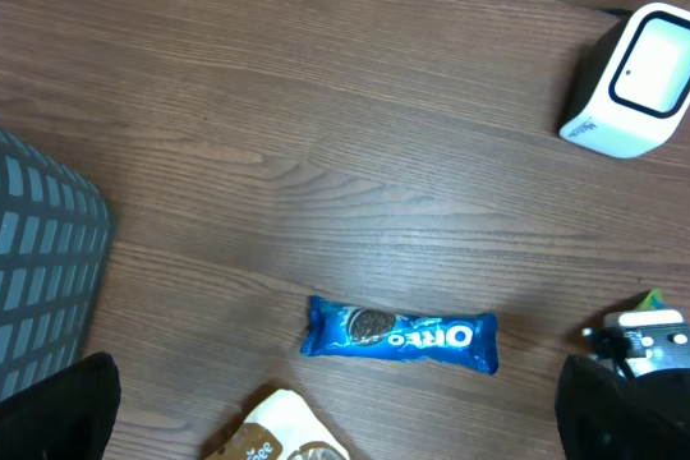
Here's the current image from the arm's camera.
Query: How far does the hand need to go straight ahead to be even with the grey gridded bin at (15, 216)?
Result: 147 millimetres
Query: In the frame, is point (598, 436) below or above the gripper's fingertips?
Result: below
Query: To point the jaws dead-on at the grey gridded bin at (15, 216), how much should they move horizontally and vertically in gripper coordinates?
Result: left by 183 millimetres and down by 25 millimetres
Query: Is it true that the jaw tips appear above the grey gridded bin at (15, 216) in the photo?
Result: no
